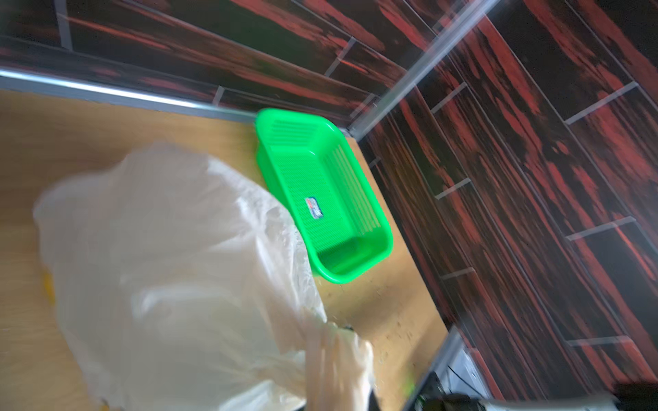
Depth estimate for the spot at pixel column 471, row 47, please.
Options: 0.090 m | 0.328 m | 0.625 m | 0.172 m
0.625 m
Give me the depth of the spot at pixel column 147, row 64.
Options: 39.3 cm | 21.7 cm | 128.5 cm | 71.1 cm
39.3 cm
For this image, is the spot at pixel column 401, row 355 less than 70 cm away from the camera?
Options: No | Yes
Yes
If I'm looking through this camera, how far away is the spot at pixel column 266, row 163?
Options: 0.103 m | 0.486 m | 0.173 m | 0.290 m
0.486 m
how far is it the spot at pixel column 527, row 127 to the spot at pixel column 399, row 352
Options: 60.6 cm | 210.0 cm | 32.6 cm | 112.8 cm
60.6 cm
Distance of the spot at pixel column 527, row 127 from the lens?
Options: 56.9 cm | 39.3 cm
56.9 cm
